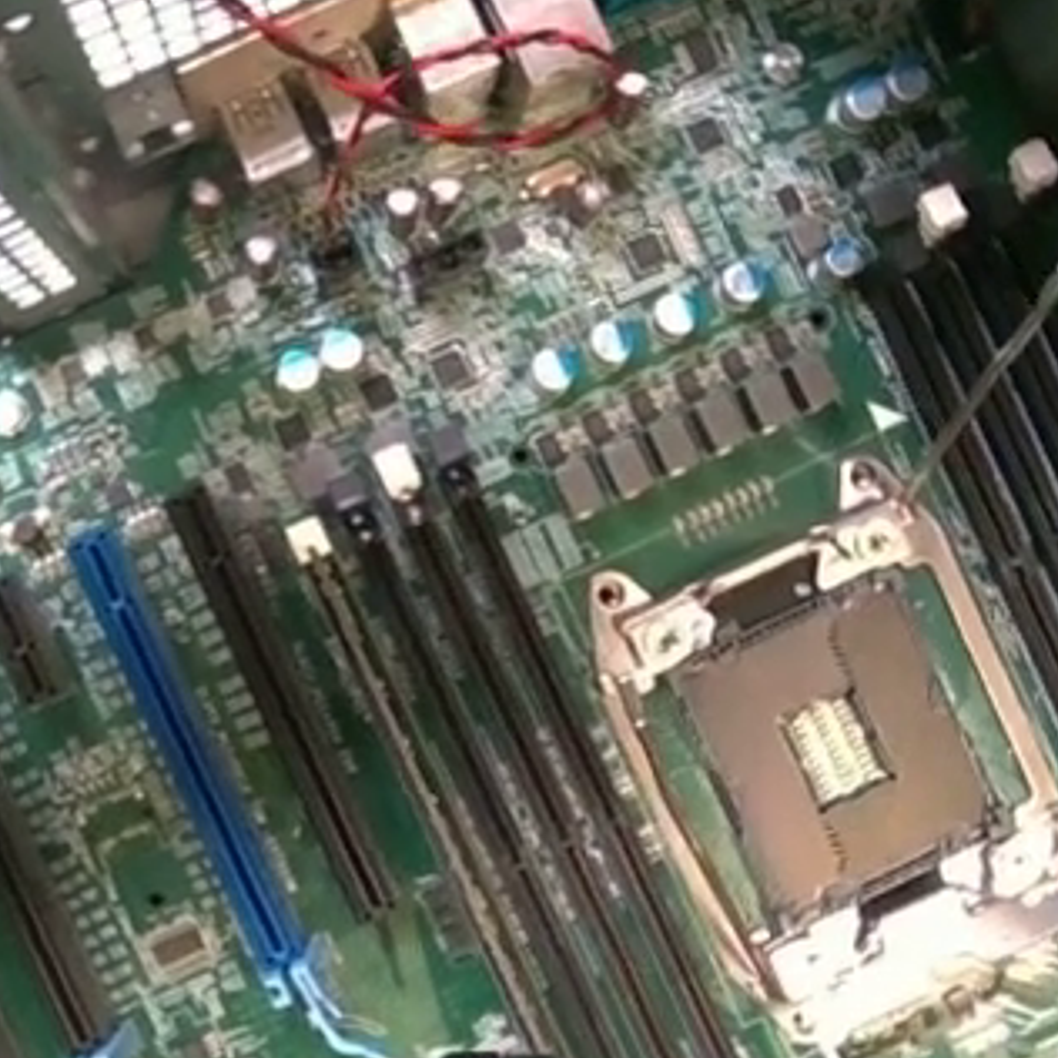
**Question:** the open socket, width
Tell me briefly.
**Answer:** The real width of the open socket is roughly 7.7 cm.

**Question:** Say the depth of the open socket. Tell me briefly.
**Answer:** The estimated depth of the open socket from the camera is 26.4 cm.

